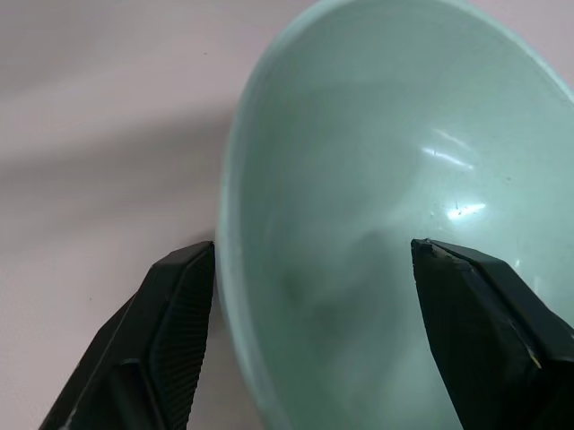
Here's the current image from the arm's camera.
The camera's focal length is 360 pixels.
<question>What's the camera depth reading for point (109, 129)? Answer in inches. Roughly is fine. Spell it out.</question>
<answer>Four inches</answer>
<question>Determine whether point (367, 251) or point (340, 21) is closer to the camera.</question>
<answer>Point (340, 21)</answer>
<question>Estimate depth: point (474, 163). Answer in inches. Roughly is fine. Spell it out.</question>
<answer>Five inches</answer>
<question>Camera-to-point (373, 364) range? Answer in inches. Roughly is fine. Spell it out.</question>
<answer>Four inches</answer>
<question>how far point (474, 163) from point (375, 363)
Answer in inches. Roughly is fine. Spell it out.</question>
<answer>Three inches</answer>
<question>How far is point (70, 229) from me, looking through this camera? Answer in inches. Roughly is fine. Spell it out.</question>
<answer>Four inches</answer>
